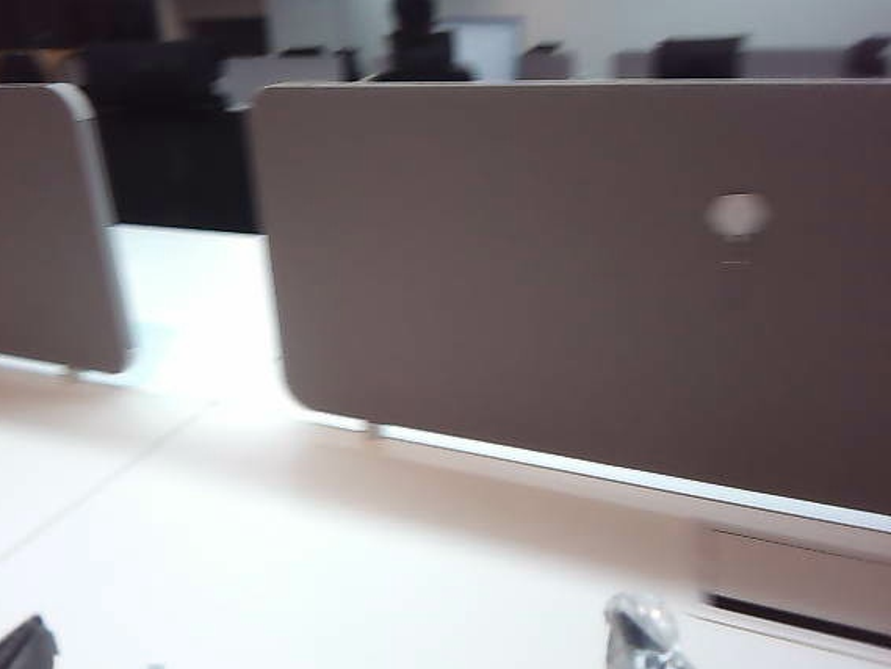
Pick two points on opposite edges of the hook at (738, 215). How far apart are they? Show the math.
Physical size ≈ 3.4 cm
Opposite edges: (738, 193), (738, 240)
Size in the image = 240 - 193 = 47 px
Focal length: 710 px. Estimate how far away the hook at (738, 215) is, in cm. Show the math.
Depth = focal length × physical size / size in the image = 710 × 3.4 / 47 = 51.4 cm
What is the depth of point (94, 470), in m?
0.692
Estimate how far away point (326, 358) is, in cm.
71.6
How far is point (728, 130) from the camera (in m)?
0.505
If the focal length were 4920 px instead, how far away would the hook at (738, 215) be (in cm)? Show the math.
Depth = focal length × physical size / size in the image = 4920 × 3.4 / 47 = 355.9 cm
